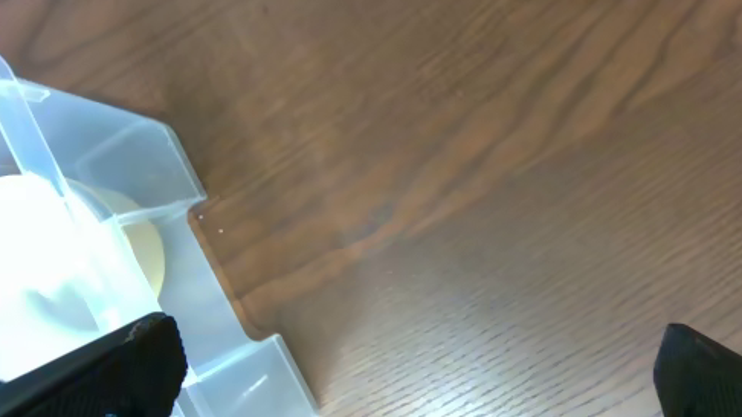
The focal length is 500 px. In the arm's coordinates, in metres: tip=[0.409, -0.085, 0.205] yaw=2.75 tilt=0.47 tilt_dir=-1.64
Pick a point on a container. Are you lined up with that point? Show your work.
Container: at (11, 129)
Where the gripper would land: (468, 240)
Offset right in the picture ≈ -0.186 m
Offset up in the picture ≈ 0.057 m
Picture right, in the arm's axes = (cos(yaw), sin(yaw)) = (cos(2.75), sin(2.75)) = (-0.924, 0.382)
Picture up, in the arm's axes = (-sin(yaw), cos(yaw)) = (-0.382, -0.924)
Move = offset right · picture right + offset up · picture up = -0.186 · (-0.924, 0.382) + 0.057 · (-0.382, -0.924) = (0.150, -0.124) m
Target = tip + move = (0.409, -0.085) + (0.150, -0.124) = (0.559, -0.209) m
Length of the move = √(0.150² + (-0.124)²) = 0.195 m
Lined up (within 0.02 m)? 0.195 ≥ 0.02, so no
